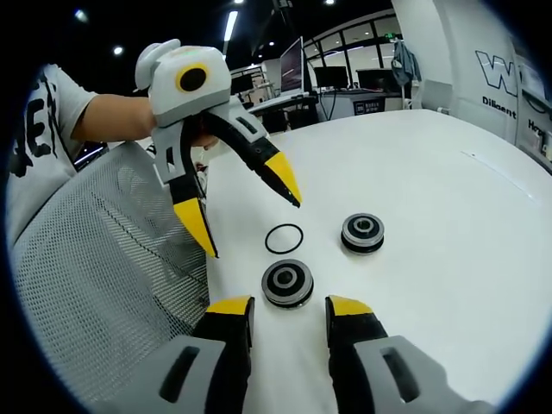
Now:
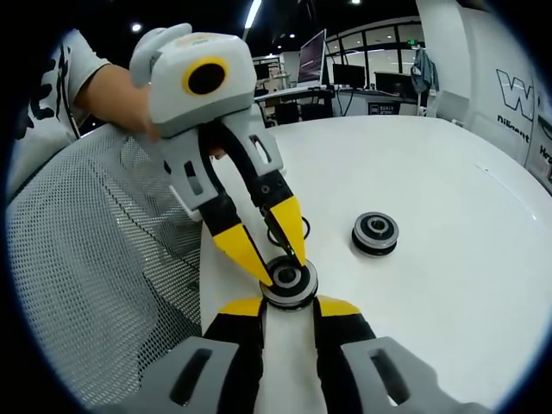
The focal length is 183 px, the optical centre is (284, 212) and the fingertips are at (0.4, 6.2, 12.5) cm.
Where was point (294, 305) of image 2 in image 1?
[292, 303]
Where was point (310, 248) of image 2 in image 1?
[304, 252]
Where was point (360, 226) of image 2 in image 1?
[347, 228]
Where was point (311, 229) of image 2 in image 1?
[304, 236]
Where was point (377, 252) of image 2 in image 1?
[365, 249]
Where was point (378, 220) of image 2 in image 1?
[363, 220]
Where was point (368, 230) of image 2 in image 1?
[355, 231]
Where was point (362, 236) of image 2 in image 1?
[350, 237]
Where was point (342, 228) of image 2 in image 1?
[332, 231]
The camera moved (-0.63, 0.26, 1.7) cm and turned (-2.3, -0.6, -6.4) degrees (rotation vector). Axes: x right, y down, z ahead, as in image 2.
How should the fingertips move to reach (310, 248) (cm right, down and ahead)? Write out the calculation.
Same point in image 1: (304, 252)
Lens distortion: small
Corrected for the turn = (304, 252) rotated by (2.3, 0.6, 6.4) degrees = (302, 246)
Parallax in x = 302 - 310 = -8 px, too small to triangulate
Depth ~ 16.1 cm
Right of the camera ~ 2.4 cm
Down from the camera ~ 3.3 cm
Offset = (right, down, depth) - fingertips = (2.4, 3.3, 16.1) - (0.4, 6.2, 12.5) = (2.0, -2.9, 3.6) cm
If I closed now, would that point be between the fingertips? no
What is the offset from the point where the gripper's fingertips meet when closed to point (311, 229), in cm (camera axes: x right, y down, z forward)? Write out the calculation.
Same point in image 1: (304, 236)
Lens distortion: small
Corrected for the turn = (304, 236) rotated by (2.3, 0.6, 6.4) degrees = (303, 231)
Parallax in x = 303 - 311 = -8 px, too small to triangulate
Depth ~ 17.9 cm
Right of the camera = (x - centre x) * depth / focal length = (311 - 284) * 17.9 / 183 = 2.6 cm
Down from the camera = (y - centre y) * depth / focal length = (229 - 212) * 17.9 / 183 = 1.7 cm
Offset = (right, down, depth) - fingertips = (2.6, 1.7, 17.9) - (0.4, 6.2, 12.5) = (2.2, -4.5, 5.4) cm
If I closed now, would that point be between the fingertips? no
